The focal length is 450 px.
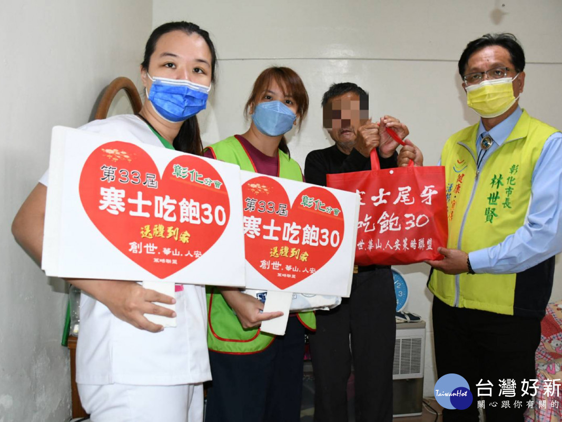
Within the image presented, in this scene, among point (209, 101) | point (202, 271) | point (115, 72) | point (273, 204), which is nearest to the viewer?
point (202, 271)

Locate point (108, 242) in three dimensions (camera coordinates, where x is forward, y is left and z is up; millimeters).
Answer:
(952, 368, -68)

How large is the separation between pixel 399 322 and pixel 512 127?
5.05 feet

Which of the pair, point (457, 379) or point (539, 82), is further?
point (539, 82)

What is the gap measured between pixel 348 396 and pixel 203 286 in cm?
159

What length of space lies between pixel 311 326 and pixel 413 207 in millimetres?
586

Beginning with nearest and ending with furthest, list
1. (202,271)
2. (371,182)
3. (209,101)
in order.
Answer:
(202,271)
(371,182)
(209,101)

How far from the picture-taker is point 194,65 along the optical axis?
1.29m

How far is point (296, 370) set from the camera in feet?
5.31

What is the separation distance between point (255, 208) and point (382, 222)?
641 millimetres

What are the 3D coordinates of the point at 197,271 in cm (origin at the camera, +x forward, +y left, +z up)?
(107, 20, -14)

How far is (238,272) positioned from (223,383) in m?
0.56

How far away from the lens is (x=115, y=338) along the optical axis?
1027 mm

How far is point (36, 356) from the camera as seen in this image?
5.17 feet

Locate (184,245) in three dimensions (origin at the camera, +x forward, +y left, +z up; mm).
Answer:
(1050, 227, -81)

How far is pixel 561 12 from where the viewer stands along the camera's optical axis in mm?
3316

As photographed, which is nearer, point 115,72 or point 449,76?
point 115,72

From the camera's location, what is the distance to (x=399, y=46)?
10.8 feet

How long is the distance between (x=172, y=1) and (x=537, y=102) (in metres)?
2.78

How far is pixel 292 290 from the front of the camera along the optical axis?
1.31 m

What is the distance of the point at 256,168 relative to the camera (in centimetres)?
161

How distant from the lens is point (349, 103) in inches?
80.2

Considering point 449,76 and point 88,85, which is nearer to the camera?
point 88,85
